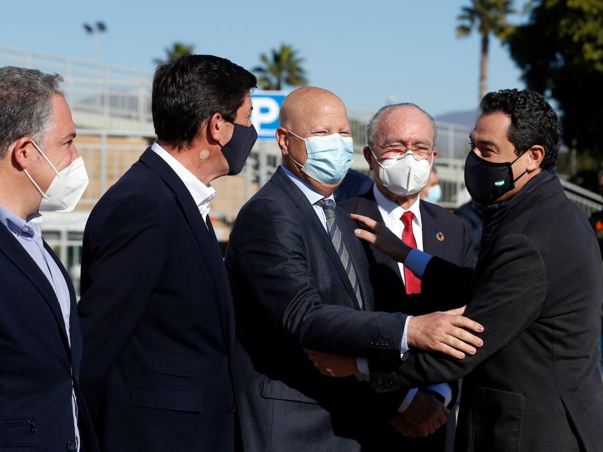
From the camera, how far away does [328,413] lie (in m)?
3.18

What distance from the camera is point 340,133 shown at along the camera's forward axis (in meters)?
3.56

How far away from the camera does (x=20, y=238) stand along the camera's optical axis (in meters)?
2.47

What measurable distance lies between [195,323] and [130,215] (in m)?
0.42

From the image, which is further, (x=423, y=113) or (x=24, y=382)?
(x=423, y=113)

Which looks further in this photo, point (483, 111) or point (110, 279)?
point (483, 111)

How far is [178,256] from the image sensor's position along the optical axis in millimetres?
2856

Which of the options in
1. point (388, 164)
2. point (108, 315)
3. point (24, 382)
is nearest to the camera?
point (24, 382)

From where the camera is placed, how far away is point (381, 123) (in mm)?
4487

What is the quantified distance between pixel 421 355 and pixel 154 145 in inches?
49.5

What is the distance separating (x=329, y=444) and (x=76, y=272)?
893cm

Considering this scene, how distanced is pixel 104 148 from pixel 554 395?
42.0ft

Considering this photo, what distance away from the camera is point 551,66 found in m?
31.8

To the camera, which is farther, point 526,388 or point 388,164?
point 388,164

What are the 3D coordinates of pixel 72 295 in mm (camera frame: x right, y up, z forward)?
(-752, -228, 2760)

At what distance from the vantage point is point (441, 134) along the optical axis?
22.8m

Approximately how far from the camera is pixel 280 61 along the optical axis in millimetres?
62872

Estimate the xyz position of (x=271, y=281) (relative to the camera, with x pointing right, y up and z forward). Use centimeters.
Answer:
(-11, -20, 303)

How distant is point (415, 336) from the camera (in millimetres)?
2948

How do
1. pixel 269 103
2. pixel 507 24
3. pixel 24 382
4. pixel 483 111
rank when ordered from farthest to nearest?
1. pixel 507 24
2. pixel 269 103
3. pixel 483 111
4. pixel 24 382

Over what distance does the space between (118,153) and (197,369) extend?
12426 millimetres

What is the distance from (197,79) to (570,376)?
1.68 meters

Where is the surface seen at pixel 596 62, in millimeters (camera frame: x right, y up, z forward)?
(10044, 5561, 28347)
